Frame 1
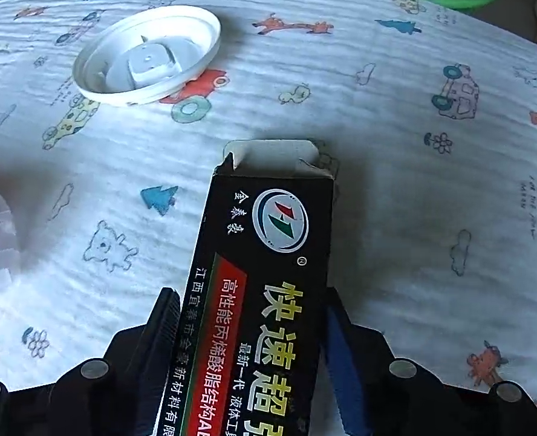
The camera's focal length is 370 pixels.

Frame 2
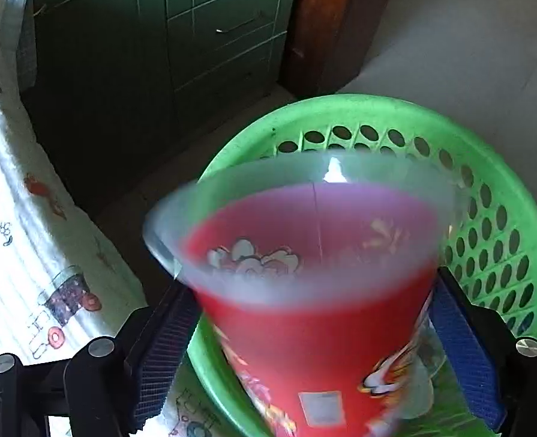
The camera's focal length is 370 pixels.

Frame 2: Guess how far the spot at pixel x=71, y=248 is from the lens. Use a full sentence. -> The distance between the lens and the spot at pixel x=71, y=248 is 0.193 meters.
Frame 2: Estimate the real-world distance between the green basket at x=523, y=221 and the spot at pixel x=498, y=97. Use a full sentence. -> The vector from the green basket at x=523, y=221 to the spot at pixel x=498, y=97 has a length of 1.565 meters.
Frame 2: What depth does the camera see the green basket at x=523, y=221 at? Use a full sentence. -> Seen from the camera, the green basket at x=523, y=221 lies at a depth of 0.243 meters.
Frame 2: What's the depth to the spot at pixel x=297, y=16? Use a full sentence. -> The image puts the spot at pixel x=297, y=16 at a depth of 0.946 meters.
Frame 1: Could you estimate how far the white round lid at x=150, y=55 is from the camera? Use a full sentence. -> The white round lid at x=150, y=55 appears at a camera distance of 0.209 meters.
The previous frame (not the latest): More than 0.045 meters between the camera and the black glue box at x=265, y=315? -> Yes.
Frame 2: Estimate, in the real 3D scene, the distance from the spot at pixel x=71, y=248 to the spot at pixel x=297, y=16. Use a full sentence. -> distance from the spot at pixel x=71, y=248 to the spot at pixel x=297, y=16 is roughly 0.978 meters
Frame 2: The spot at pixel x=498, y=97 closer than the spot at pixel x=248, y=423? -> No.
